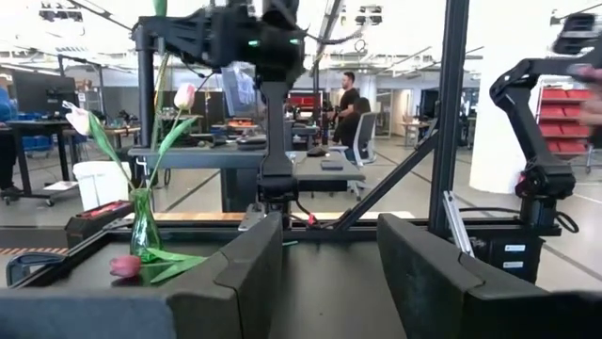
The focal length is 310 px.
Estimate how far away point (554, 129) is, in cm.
478.5
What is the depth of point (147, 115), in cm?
103.1
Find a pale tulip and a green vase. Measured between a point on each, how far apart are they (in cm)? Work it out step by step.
Pale tulip: at (184, 94), depth ≈ 54.0 cm
Green vase: at (145, 231), depth ≈ 55.7 cm
Difference across the image ≈ 25.9 cm
Depth difference = 55.7 - 54.0 = 1.7 cm
Straight-line distance = √(difference across the image² + depth difference²) = √(25.9² + 1.7²) = 26.0 cm
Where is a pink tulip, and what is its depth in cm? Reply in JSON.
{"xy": [126, 265], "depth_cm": 49.5}
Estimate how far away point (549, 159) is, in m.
0.657
